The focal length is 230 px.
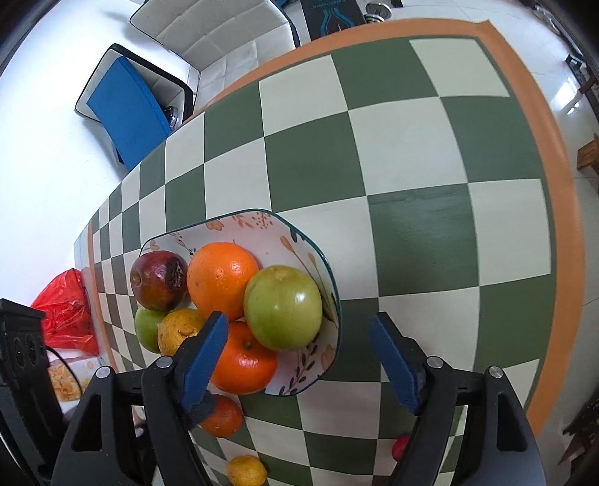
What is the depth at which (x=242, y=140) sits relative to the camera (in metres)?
0.21

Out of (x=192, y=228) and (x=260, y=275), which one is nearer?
(x=260, y=275)

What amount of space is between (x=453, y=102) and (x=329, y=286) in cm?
17.9

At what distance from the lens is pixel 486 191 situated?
127mm

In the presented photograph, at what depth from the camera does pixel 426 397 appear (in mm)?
56

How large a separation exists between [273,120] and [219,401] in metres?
0.30

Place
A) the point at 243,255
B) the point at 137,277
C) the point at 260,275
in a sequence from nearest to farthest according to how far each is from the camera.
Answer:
the point at 260,275 → the point at 243,255 → the point at 137,277

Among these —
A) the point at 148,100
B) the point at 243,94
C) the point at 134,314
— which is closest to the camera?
the point at 243,94

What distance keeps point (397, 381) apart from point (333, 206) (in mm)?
133

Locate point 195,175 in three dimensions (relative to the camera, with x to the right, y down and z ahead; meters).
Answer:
(-0.119, -0.078, 0.241)

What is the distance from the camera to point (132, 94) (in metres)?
0.55

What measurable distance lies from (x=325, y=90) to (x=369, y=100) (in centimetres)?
4.2

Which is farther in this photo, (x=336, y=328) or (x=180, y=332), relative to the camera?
(x=180, y=332)

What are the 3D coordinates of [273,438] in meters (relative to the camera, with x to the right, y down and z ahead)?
(-0.031, 0.238, 0.207)

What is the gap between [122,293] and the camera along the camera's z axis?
13.44 inches

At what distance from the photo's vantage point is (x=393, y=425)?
15.3cm

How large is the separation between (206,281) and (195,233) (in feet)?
0.23

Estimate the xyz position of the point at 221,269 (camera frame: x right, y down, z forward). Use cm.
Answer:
(-5.5, 1.8, 15.7)

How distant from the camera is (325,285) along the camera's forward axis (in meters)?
0.15

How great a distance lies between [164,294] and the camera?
7.75 inches

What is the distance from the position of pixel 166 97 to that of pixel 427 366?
1113 mm

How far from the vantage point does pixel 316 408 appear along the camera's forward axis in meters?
0.18

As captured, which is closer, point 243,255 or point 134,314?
point 243,255
